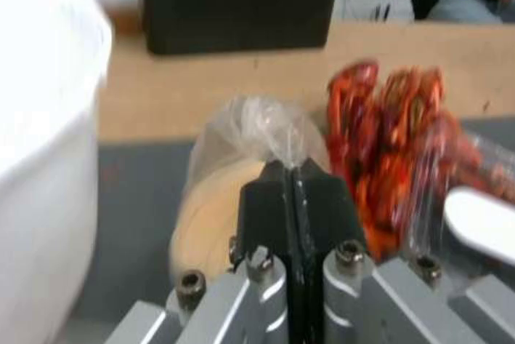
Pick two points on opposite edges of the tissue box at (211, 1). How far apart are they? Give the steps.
True size: about 21.9 cm
Edges: (142, 1), (333, 1)
Size in the image = 333 - 142 = 191 px
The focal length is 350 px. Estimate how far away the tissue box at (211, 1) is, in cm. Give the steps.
Depth = focal length * true size / size in the image = 350 * 21.9 / 191 = 40.1 cm
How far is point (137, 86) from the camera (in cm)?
33.9
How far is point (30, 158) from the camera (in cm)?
10.7
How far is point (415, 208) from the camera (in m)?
0.212
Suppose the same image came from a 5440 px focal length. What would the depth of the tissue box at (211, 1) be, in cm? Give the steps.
Depth = focal length * true size / size in the image = 5440 * 21.9 / 191 = 623.7 cm
